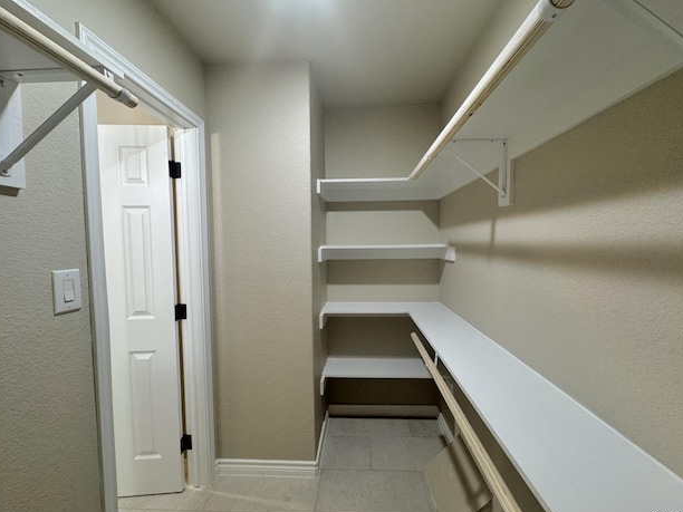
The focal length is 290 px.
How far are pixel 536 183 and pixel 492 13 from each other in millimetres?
930

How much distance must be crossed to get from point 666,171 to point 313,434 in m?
1.93

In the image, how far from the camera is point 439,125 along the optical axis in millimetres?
2249

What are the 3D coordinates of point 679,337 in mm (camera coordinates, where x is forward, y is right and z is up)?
(553, 653, -158)

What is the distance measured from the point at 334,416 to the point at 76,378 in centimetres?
187

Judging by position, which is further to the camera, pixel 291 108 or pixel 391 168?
pixel 391 168

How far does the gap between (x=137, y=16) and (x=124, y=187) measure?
2.64 feet

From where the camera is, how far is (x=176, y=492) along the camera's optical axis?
1.71 meters

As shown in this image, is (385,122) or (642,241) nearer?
(642,241)

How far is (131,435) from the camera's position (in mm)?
1702

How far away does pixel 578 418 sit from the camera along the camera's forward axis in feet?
2.47

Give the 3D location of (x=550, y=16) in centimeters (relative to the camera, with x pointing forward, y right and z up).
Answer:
(44, 31, 36)

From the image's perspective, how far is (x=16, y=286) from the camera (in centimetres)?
80

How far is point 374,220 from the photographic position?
2.33 m

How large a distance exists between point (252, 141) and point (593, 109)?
1.56 meters

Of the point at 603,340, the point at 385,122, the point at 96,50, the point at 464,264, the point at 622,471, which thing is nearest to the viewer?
the point at 622,471

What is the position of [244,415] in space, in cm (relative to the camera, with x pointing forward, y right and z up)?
(181, -59, -98)

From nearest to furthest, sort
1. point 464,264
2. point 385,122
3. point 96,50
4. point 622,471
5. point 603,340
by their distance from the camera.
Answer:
point 622,471 → point 603,340 → point 96,50 → point 464,264 → point 385,122

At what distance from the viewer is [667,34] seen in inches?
16.2

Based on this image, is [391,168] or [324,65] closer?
[324,65]

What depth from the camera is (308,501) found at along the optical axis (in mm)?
1613

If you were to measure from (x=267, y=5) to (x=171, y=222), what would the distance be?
1.15m

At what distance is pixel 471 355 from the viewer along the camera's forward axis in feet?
3.91
